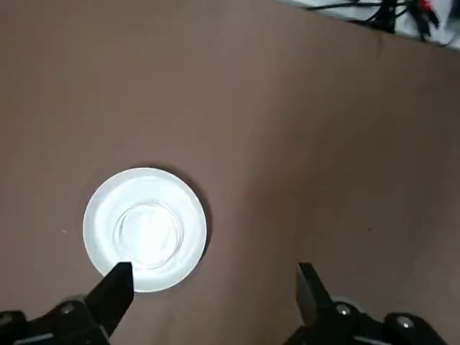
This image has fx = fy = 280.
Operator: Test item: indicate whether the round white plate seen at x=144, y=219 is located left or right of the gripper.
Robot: Going by the photo, left.
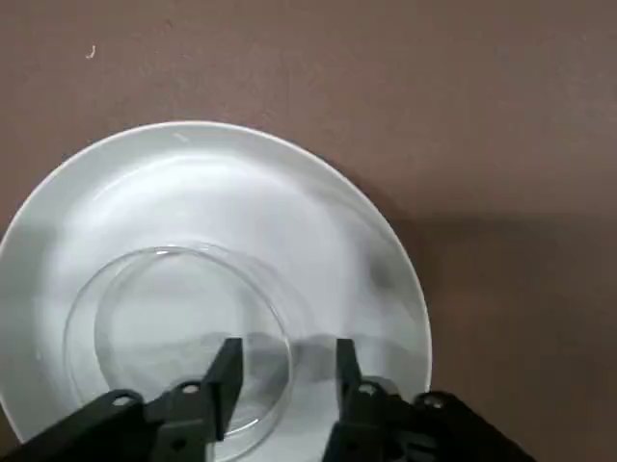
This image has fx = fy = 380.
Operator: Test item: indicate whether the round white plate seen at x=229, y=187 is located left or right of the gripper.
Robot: Going by the photo, left.
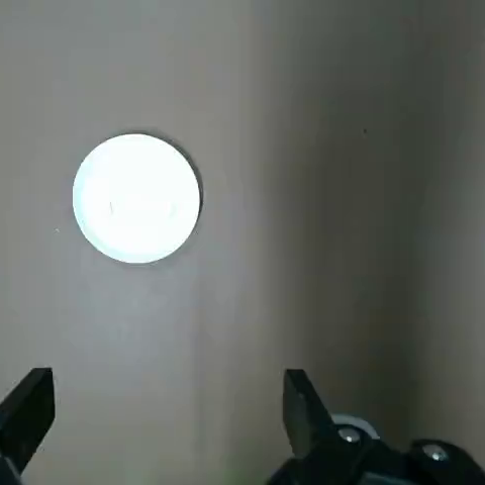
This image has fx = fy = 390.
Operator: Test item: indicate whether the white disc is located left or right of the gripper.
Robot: Going by the photo, left.
